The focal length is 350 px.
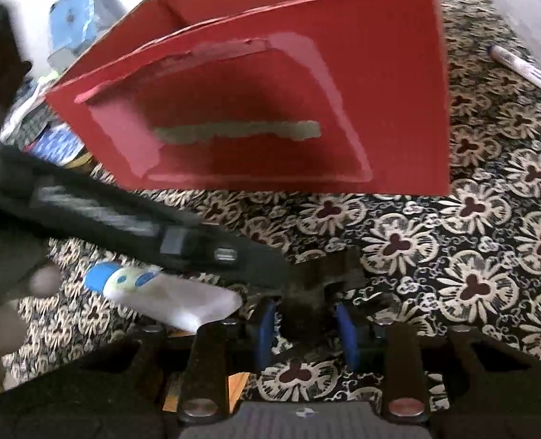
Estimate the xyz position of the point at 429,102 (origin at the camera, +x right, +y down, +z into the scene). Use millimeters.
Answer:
(71, -53, 142)

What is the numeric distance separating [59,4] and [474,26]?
1042mm

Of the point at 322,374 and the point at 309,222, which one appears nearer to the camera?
the point at 322,374

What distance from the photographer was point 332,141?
0.610 feet

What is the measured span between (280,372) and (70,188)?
135 millimetres

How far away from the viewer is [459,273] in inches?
6.37

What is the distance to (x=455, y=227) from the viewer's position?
0.18 m

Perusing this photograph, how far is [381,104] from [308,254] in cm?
9.7

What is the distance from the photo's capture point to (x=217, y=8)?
327 millimetres

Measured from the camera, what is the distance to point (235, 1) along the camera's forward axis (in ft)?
1.03

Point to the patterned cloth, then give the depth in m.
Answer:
(539, 267), 0.142 m

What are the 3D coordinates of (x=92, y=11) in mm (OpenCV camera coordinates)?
(-472, -525, 702)

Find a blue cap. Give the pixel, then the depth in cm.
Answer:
[97, 277], 22.7 cm

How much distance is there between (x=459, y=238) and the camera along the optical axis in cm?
17.2

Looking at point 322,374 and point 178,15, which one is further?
point 178,15

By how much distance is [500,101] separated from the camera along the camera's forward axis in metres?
0.21

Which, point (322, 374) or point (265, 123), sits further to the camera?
point (265, 123)

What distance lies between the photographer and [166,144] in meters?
0.24
